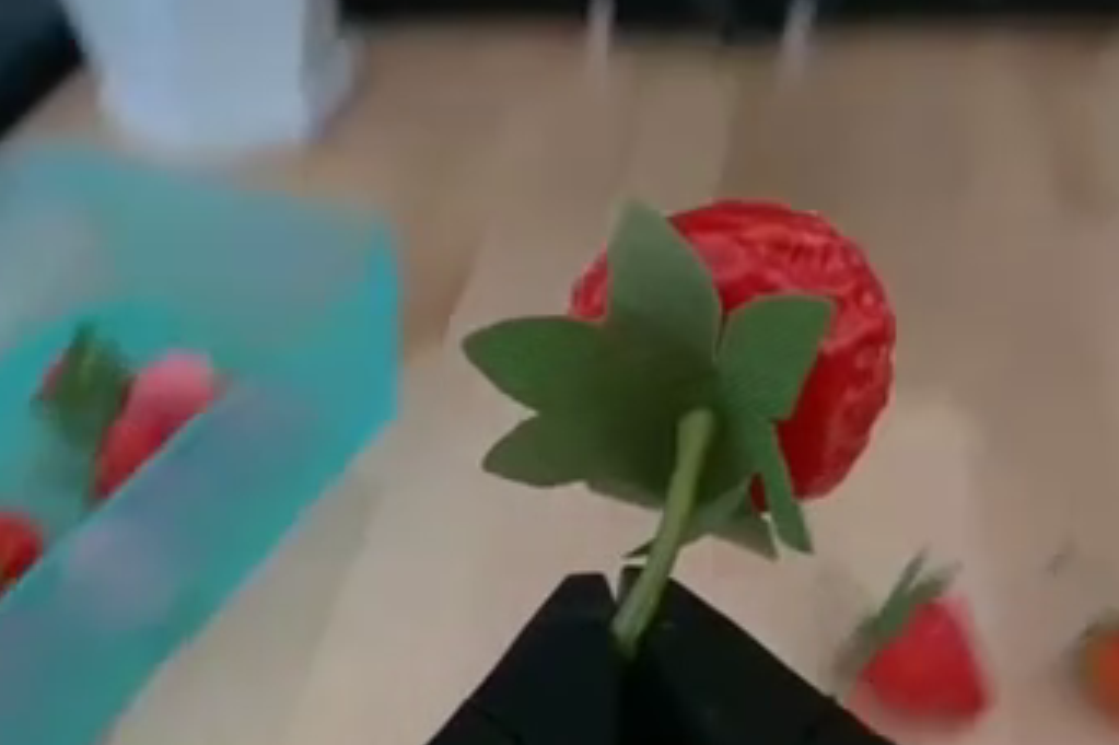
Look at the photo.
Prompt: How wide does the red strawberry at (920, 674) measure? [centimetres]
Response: About 2.7 centimetres, judging by the image.

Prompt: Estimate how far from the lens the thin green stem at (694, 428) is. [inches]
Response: Looks like 3.9 inches.

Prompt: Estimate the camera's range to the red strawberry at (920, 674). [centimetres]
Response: About 26.6 centimetres.

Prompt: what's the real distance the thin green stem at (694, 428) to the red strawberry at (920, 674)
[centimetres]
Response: That's roughly 19.6 centimetres.

